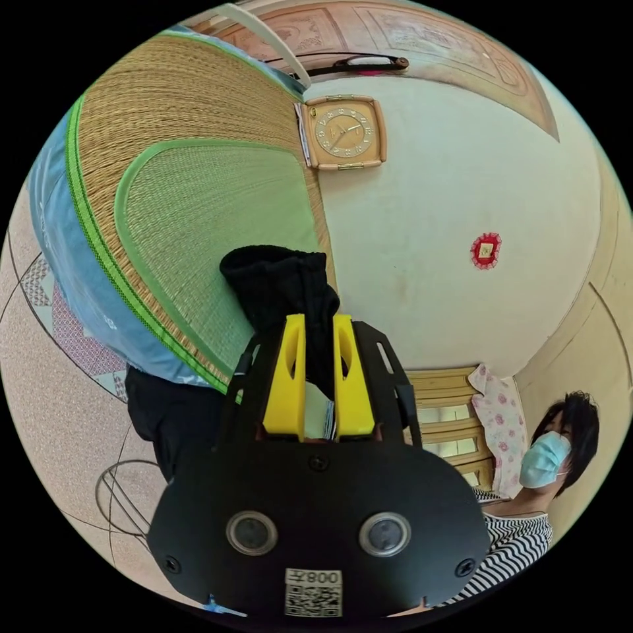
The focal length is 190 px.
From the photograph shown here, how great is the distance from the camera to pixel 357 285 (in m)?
1.327

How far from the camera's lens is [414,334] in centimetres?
156.3

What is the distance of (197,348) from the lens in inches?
9.22

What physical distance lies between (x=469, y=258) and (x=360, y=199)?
0.828 m

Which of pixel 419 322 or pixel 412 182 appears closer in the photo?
pixel 412 182

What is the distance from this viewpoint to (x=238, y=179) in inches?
11.52

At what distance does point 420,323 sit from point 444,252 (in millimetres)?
661

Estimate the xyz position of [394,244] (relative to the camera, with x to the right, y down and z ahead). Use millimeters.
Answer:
(480, -486, 1043)

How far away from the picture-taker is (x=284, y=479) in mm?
42

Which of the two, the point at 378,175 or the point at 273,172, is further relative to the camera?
the point at 378,175

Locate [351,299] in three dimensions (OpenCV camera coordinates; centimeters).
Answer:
(26.2, -18.2, 142.8)

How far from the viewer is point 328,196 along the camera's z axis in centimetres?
91.8

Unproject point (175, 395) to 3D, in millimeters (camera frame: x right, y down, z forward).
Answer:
(-265, 137, 268)

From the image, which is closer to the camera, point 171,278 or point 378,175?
point 171,278

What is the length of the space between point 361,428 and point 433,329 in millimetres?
1737

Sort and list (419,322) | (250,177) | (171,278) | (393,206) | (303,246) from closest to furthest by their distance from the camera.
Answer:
(171,278) → (250,177) → (303,246) → (393,206) → (419,322)

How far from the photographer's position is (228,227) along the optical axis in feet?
0.949

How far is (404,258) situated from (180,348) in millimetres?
1245

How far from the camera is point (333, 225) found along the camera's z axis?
3.423 feet

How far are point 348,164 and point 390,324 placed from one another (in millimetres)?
1234

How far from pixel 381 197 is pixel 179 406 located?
1.199 metres

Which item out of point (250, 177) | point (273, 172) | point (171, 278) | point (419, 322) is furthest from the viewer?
point (419, 322)

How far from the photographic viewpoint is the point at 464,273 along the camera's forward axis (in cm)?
104.1
